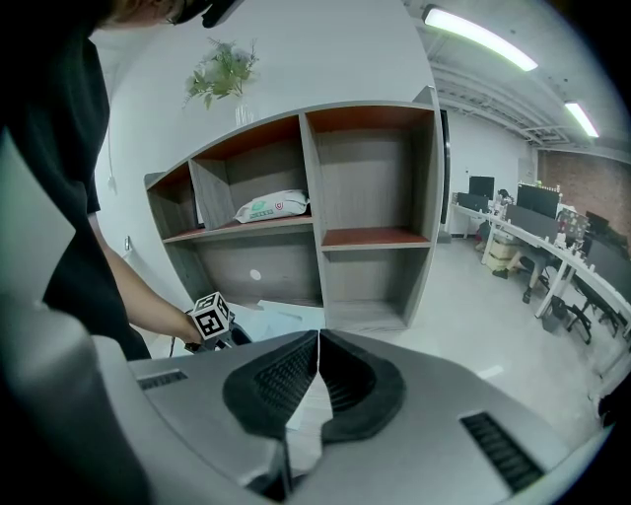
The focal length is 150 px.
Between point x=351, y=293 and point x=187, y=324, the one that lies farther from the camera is point x=351, y=293.
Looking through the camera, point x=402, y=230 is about 36 cm away.
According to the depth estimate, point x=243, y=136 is 26 cm from the camera.
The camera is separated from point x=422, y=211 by 30 cm.
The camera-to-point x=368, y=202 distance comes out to 39 cm.
